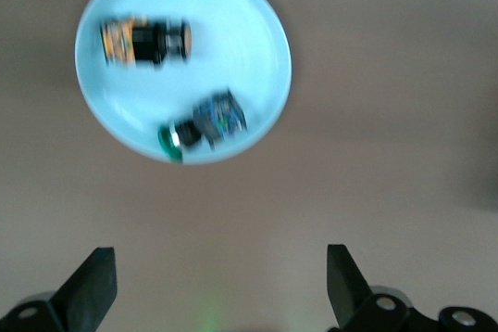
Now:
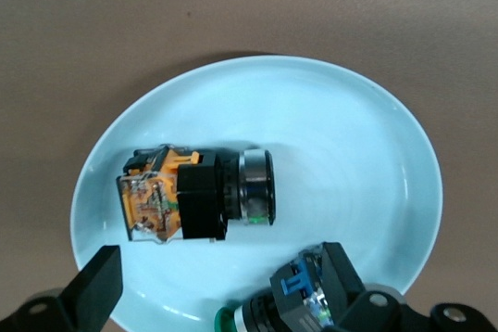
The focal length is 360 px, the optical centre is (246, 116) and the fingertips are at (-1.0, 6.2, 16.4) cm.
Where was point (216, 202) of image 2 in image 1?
[153, 46]
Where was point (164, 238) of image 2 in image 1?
[125, 65]
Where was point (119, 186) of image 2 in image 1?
[101, 31]
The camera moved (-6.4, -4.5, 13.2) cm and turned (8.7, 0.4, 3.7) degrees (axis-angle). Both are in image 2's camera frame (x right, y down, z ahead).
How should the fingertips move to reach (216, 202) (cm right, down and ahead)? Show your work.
In image 1: (153, 46)
Lens distortion: small
Without the rotation = (153, 46) rotated by (-8.7, -0.4, -3.7) degrees = (149, 108)
Disparity in y = 108 − 202 = -94 px
Pixels from centre = 108 − 116 = -8 px
Depth = (focal length × move down − pixels from centre × move ahead) / disparity = (360 × (-4.5) − (-8) × 13.2) / (-94) = (-1620 − (-105.6)) / (-94) = -1514.4 / (-94) = 16.1 cm
Right of the camera = (x − centre x) × depth / focal length = (216 − 246) × 16.1 / 360 = -1.3 cm
Down from the camera = (y − centre y) × depth / focal length = (202 − 116) × 16.1 / 360 = 3.8 cm
From the fingertips = (right, down, depth) − fingertips = (-1.3, 3.8, 16.1) − (-1.0, 6.2, 16.4) = (-0.3, -2.4, -0.3) cm
Is that point where the fingertips would close? no
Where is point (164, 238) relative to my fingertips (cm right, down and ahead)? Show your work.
In image 1: (125, 65)
Lens distortion: small
Without the rotation = (125, 65) rotated by (-8.7, -0.4, -3.7) degrees = (122, 128)
Disparity in y = 128 − 238 = -110 px
Pixels from centre = 128 − 116 = 12 px
Depth = (focal length × move down − pixels from centre × move ahead) / disparity = (360 × (-4.5) − 12 × 13.2) / (-110) = (-1620 − 158.4) / (-110) = -1778.4 / (-110) = 16.2 cm
Right of the camera = (x − centre x) × depth / focal length = (164 − 246) × 16.2 / 360 = -3.7 cm
Down from the camera = (y − centre y) × depth / focal length = (238 − 116) × 16.2 / 360 = 5.5 cm
From the fingertips = (right, down, depth) − fingertips = (-3.7, 5.5, 16.2) − (-1.0, 6.2, 16.4) = (-2.7, -0.7, -0.2) cm
Is that point where the fingertips would close? maybe
